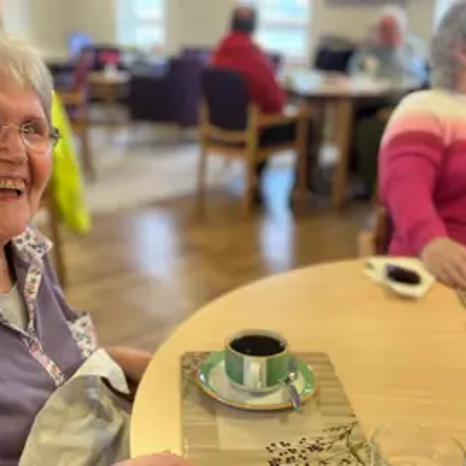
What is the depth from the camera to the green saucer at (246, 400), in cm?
107.6
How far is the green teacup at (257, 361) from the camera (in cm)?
107.7
